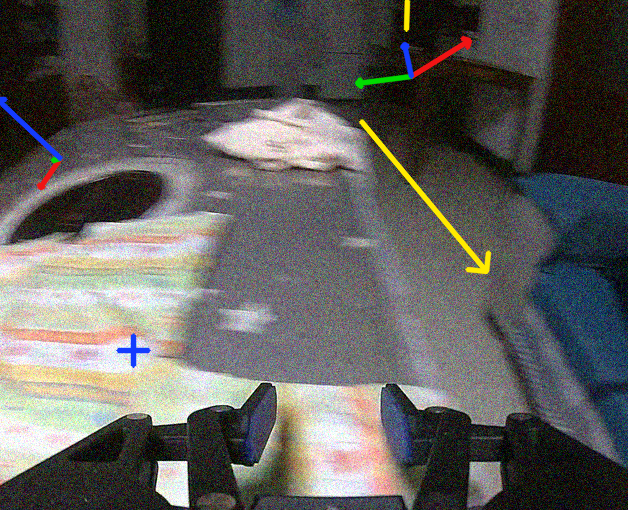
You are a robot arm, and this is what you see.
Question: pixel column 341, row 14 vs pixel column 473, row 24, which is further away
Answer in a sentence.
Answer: From the camera's viewpoint, the farther of pixel column 341, row 14 and pixel column 473, row 24 is pixel column 341, row 14.

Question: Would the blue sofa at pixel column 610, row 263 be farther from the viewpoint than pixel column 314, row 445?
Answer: Yep.

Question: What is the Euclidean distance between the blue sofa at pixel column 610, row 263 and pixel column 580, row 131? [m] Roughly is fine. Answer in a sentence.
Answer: From the blue sofa at pixel column 610, row 263 to pixel column 580, row 131 it is 1.4 m.

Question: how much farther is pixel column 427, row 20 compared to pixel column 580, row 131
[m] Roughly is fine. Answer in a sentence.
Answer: Seen from the camera, pixel column 427, row 20 lies further off than pixel column 580, row 131 by about 1.7 m.

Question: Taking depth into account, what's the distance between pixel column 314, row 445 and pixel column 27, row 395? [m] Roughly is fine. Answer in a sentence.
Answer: Pixel column 314, row 445 and pixel column 27, row 395 are 0.2 m apart.

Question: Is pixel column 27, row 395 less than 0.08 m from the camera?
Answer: Nope.

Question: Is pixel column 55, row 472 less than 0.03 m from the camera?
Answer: Nope.

